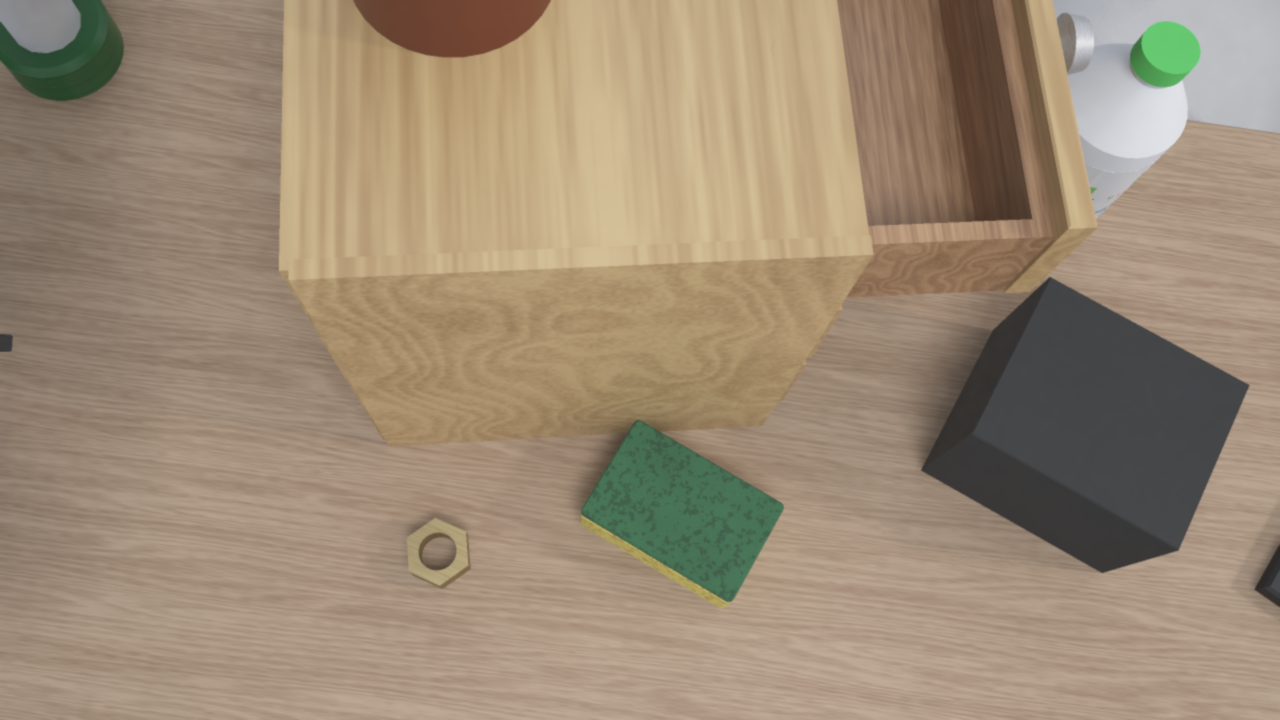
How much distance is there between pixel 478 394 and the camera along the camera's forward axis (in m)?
0.593

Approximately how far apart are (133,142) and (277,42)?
10.8 centimetres

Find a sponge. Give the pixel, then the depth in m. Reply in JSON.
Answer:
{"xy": [681, 514], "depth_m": 0.643}

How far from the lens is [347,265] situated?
0.435 metres

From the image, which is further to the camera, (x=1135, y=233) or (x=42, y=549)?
(x=1135, y=233)

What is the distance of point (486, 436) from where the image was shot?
677 mm

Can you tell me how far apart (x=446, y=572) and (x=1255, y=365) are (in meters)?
0.501

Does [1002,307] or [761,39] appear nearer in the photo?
[761,39]

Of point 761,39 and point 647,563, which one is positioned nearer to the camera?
point 761,39

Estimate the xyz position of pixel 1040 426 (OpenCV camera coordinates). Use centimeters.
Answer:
(20.6, 3.4, 61.4)

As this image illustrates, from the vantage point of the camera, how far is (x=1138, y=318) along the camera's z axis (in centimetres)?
73.5

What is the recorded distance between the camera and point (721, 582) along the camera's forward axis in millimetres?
634

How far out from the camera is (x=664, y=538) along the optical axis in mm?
639

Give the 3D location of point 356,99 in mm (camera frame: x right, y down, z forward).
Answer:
(-108, -99, 455)

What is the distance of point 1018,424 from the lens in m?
0.614

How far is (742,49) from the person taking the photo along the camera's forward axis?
47.2cm

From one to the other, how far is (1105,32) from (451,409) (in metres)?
1.344

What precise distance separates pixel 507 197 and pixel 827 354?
319 mm

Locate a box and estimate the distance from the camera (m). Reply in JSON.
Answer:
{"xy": [1087, 430], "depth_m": 0.615}
